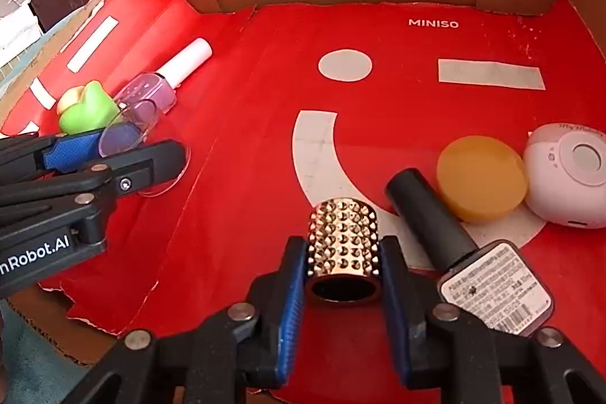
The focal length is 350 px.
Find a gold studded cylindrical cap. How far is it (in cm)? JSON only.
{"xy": [341, 270], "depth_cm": 10.3}
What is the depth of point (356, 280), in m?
0.117
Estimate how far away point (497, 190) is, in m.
0.122
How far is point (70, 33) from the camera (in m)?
0.188
